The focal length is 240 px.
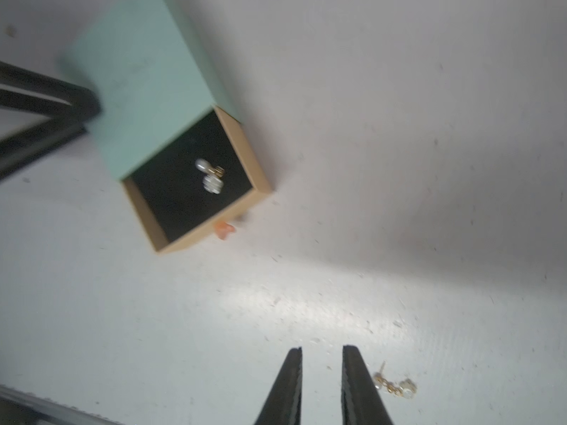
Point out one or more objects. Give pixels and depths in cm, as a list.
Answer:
- open drawer [242, 147]: 16.5 cm
- desk [430, 184]: 14.9 cm

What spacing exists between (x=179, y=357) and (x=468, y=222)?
0.797ft

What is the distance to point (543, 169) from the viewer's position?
13.3 centimetres

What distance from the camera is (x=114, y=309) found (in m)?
0.222

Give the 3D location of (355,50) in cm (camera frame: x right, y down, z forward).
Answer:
(4.9, -10.0, 15.7)

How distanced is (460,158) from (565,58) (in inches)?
2.86

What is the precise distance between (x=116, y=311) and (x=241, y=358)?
122 mm

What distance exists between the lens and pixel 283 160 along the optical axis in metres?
0.176

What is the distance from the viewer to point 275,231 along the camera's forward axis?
7.08 inches

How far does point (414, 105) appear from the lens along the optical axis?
0.150m

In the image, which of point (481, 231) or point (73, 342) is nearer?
point (481, 231)

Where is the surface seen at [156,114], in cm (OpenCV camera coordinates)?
(-8.3, -6.0, 16.2)

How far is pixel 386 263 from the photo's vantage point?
161 mm

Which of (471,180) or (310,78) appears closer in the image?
(471,180)

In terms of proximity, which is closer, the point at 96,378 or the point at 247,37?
the point at 247,37

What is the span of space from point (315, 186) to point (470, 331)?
5.35 inches

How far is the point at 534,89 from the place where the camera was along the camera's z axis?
0.433ft

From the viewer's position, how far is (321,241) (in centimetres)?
17.1
